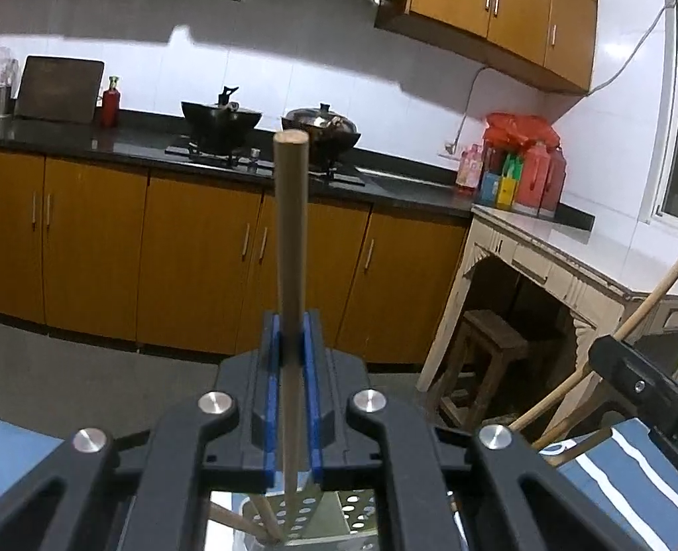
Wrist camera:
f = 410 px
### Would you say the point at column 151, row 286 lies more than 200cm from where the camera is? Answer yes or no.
no

